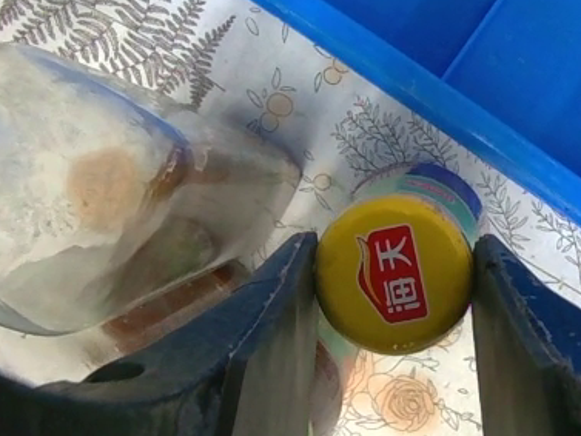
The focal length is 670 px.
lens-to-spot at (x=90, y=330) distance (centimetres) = 16.9
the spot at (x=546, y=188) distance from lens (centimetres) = 22.7
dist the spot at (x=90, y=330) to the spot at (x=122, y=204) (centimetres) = 4.1
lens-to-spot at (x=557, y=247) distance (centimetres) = 30.8
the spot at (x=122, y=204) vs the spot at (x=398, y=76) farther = spot at (x=398, y=76)
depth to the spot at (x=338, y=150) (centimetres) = 32.4
